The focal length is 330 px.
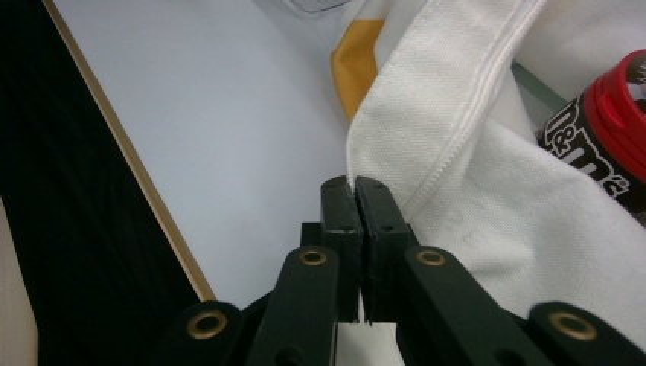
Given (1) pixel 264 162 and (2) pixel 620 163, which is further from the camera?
(1) pixel 264 162

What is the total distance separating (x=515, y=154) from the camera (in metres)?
0.110

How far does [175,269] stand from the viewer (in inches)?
5.66

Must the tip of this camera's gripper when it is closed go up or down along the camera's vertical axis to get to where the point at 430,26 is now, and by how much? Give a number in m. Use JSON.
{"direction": "up", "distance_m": 0.051}

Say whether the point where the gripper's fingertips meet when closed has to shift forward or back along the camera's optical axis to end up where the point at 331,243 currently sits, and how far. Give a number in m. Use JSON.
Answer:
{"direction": "back", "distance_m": 0.034}

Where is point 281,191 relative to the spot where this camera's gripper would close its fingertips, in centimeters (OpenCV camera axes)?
(-2.9, -0.2, 5.0)

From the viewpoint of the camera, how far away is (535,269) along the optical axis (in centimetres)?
10.4

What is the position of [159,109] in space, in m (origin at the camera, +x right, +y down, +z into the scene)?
(-0.085, -0.038, 0.173)

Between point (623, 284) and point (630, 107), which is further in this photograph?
point (630, 107)

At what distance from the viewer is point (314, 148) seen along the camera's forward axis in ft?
0.579

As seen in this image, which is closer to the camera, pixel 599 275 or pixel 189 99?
pixel 599 275

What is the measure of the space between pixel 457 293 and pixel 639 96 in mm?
122

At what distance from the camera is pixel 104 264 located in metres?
0.143

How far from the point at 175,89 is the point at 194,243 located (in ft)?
0.292

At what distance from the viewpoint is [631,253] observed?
9.1 cm

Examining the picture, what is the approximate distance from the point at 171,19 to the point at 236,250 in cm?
15.5

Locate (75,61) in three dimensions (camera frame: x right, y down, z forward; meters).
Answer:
(-0.136, -0.067, 0.181)

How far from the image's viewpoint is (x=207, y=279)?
13.7cm

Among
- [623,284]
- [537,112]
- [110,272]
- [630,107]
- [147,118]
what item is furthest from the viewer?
[537,112]

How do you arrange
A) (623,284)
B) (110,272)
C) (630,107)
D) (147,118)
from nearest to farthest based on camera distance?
(623,284), (630,107), (110,272), (147,118)

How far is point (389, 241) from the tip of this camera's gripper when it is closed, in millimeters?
38

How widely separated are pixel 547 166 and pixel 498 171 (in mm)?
14

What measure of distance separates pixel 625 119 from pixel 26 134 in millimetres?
259

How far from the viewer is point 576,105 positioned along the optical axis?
143mm

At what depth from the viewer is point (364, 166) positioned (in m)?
0.106

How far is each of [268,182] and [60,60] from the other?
0.139 meters

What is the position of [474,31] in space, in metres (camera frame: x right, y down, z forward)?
(0.043, -0.043, 0.093)
